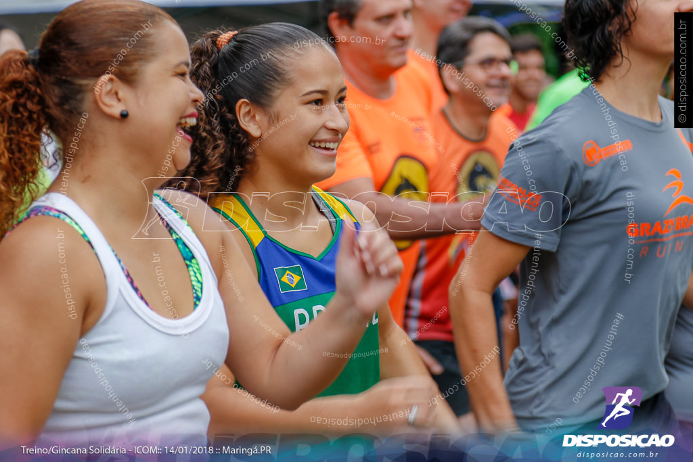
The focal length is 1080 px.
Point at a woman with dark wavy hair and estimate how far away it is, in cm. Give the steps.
Pixel: (294, 222)
Endpoints: (238, 31), (354, 430)
Size in the image = √((354 − 238)² + (430 − 31)²) = 416 px
Real size ≈ 71.6 cm
Depth = focal length × real size ÷ size in the image = 1080 × 71.6 ÷ 416 = 185.9 cm
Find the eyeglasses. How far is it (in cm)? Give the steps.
Pixel: (489, 63)
Endpoints: (457, 64), (515, 61)
Size in the image = √((515 − 457)² + (64 − 61)²) = 58 px
Real size ≈ 15.3 cm
Depth = focal length × real size ÷ size in the image = 1080 × 15.3 ÷ 58 = 284.9 cm
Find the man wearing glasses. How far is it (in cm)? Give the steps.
Pixel: (460, 180)
Endpoints: (452, 407), (480, 19)
Size in the image = √((480 − 452)² + (407 − 19)²) = 389 px
Real size ≈ 98.5 cm
Depth = focal length × real size ÷ size in the image = 1080 × 98.5 ÷ 389 = 273.5 cm
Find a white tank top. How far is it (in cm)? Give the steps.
Pixel: (138, 356)
Endpoints: (125, 446), (156, 199)
Size in the image = √((156 − 125)² + (446 − 199)²) = 249 px
Real size ≈ 35.3 cm
Depth = focal length × real size ÷ size in the image = 1080 × 35.3 ÷ 249 = 153.1 cm
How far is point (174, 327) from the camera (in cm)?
155.9
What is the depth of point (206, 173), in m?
1.864
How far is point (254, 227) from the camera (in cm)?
182.7
